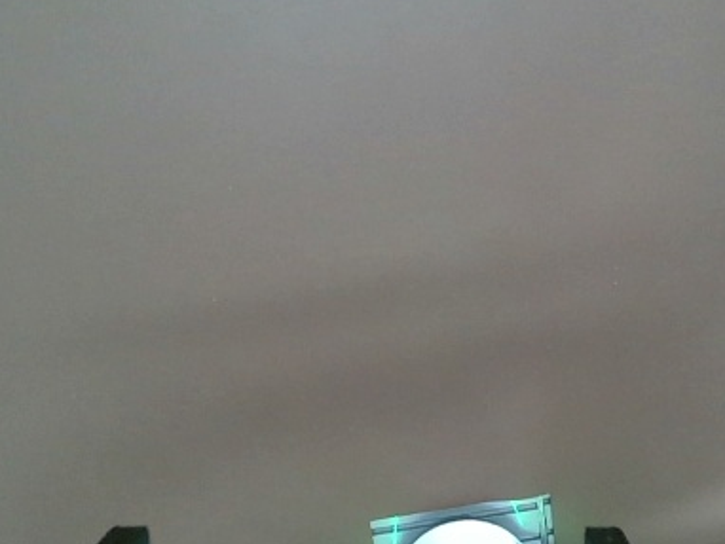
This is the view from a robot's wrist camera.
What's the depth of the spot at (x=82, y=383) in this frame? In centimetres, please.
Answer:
75.5 cm.
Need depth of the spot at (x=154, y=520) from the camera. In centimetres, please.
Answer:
80.0 cm.
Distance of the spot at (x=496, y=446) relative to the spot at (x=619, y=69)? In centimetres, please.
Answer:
40.0 cm.
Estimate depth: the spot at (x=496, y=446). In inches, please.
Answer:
30.4 in.
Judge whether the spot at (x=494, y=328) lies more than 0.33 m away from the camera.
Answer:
Yes.
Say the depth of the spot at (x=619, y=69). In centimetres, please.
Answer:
65.7 cm.
